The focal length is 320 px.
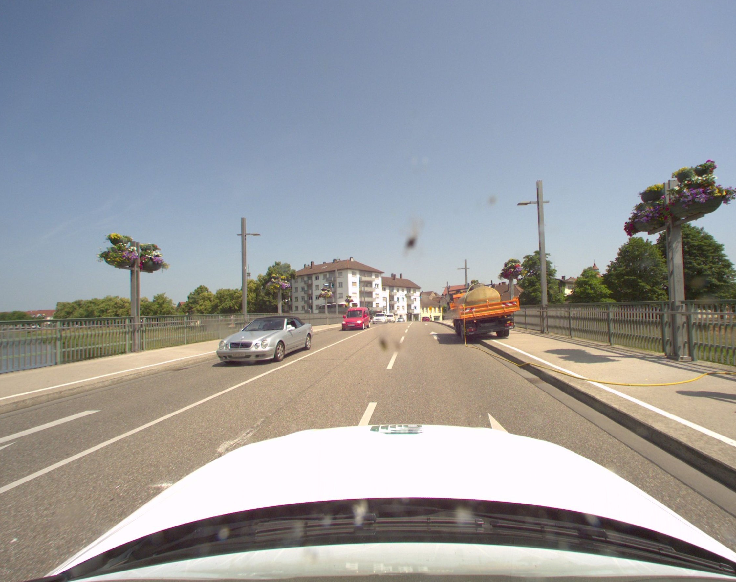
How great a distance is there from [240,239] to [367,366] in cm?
1429

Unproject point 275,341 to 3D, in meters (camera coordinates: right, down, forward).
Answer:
(-2.75, 1.52, 9.83)

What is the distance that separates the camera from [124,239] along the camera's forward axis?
11.8 meters

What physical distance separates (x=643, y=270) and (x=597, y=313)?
62.8m

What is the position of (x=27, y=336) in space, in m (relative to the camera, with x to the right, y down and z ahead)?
(-8.89, 1.21, 9.02)

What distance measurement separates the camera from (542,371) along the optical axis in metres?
6.31

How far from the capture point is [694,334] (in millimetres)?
6217

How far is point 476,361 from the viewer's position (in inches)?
332

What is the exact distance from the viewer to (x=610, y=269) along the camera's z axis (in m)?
57.1

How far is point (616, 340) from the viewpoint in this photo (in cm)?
868

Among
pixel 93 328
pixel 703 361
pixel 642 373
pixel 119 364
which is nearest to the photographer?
pixel 642 373

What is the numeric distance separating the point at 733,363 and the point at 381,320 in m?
37.5

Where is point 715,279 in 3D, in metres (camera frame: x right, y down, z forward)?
(56.62, -1.86, 47.67)

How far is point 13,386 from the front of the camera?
716 centimetres

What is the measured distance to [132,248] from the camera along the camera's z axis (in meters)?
12.0

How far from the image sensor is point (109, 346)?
11.2 meters

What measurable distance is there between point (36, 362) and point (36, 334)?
29.0 inches

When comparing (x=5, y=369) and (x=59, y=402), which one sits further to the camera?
(x=5, y=369)

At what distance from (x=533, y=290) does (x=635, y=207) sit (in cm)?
5133

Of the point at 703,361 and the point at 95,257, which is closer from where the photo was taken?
the point at 703,361

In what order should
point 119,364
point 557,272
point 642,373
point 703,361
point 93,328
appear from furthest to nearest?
1. point 557,272
2. point 93,328
3. point 119,364
4. point 703,361
5. point 642,373

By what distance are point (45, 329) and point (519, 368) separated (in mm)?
12476

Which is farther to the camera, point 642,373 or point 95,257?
point 95,257
